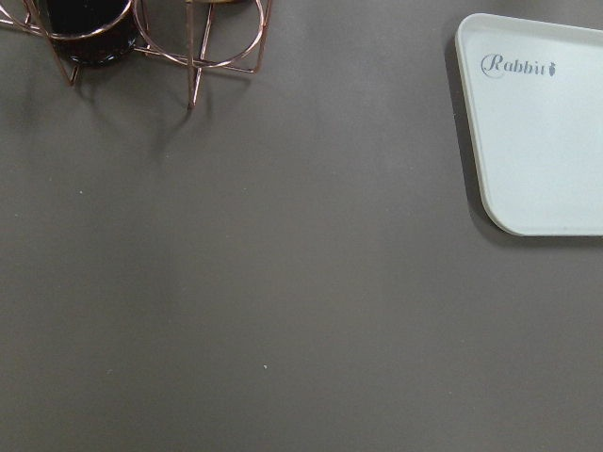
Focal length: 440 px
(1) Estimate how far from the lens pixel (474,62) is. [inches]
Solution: about 16.4 inches
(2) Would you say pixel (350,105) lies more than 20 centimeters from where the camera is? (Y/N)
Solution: Y
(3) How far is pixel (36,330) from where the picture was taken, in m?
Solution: about 0.279 meters
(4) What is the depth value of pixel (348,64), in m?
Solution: about 0.387 meters
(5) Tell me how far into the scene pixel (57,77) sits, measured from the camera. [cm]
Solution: about 32.6 centimeters
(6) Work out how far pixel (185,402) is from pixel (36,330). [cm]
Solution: about 10.5 centimeters
